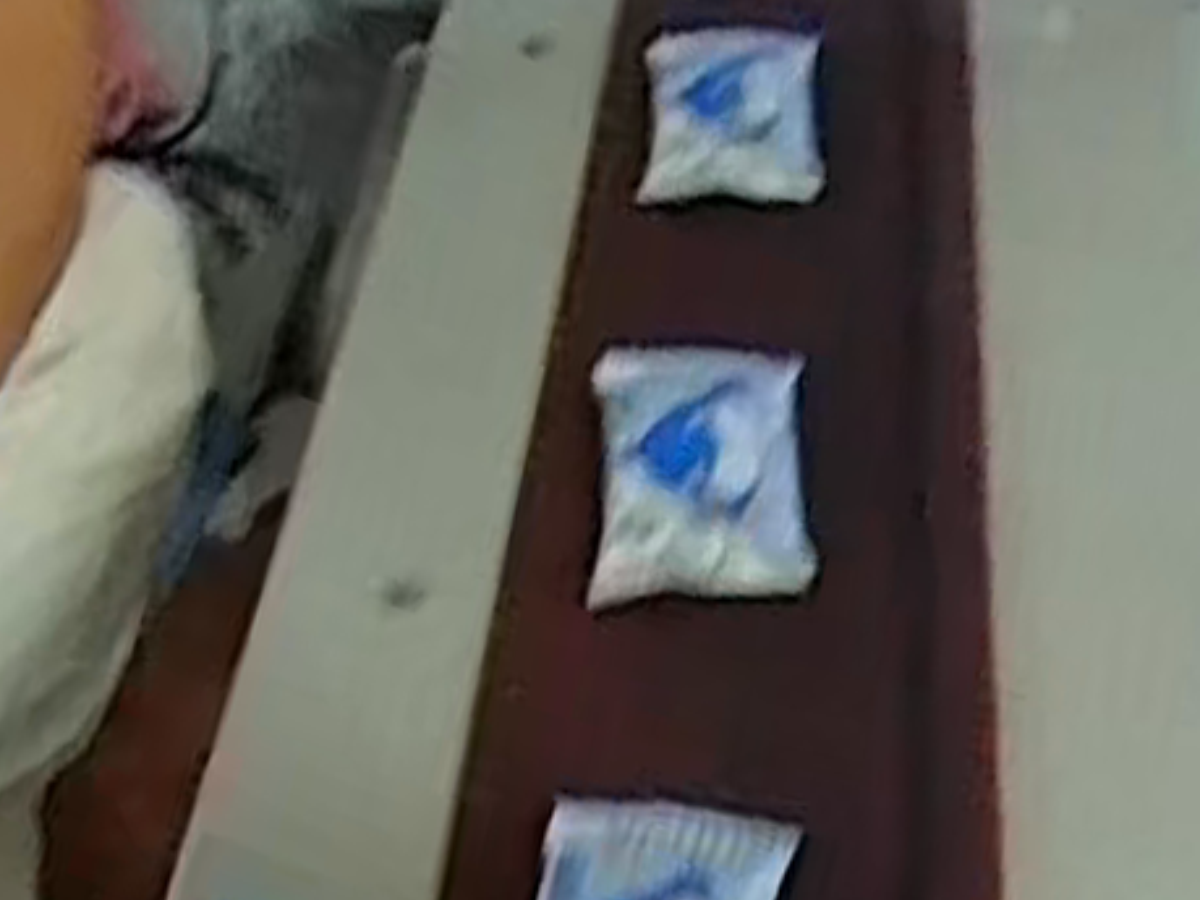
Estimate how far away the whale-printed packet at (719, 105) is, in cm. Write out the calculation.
Edges: (647, 116), (818, 116)
True size ≈ 9.0 cm
Size in pixels = 818 − 647 = 171 px
Focal length ≈ 2040 px
Distance from the camera = focal length × true size / size in pixels = 2040 × 9.0 / 171 = 107.4 cm
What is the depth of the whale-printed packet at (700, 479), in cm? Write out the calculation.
Edges: (700, 347), (700, 602)
True size ≈ 10.9 cm
Size in pixels = 602 − 347 = 255 px
Distance from the camera = focal length × true size / size in pixels = 2040 × 10.9 / 255 = 87.2 cm
